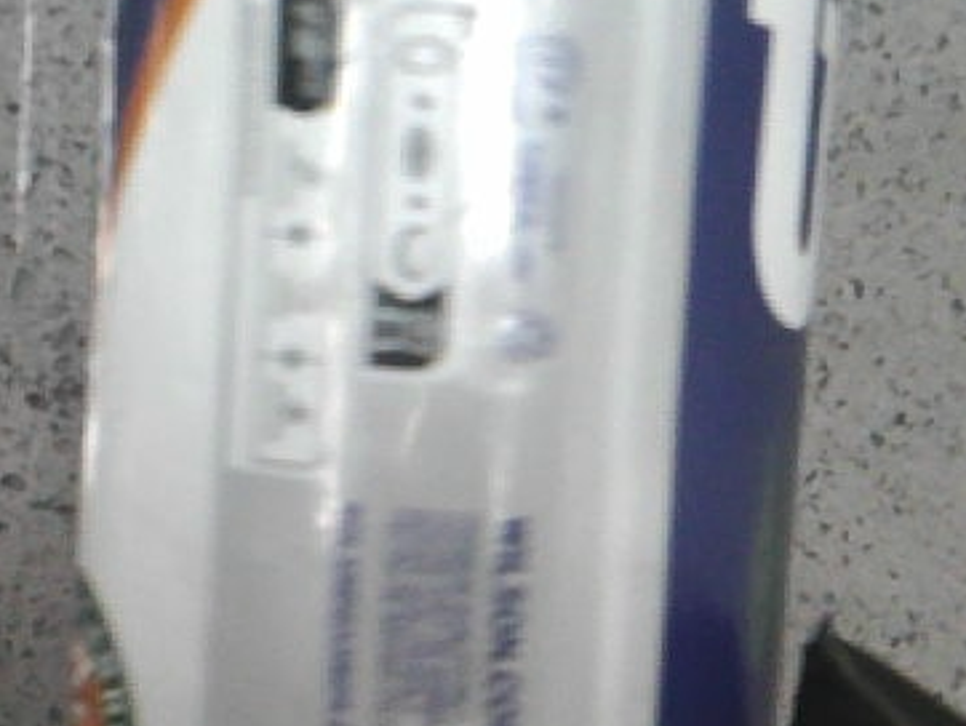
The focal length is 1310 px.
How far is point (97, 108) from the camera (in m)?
0.161
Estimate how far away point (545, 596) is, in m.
0.084
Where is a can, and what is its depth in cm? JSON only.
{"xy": [462, 228], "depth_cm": 8.1}
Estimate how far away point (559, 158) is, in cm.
8.1
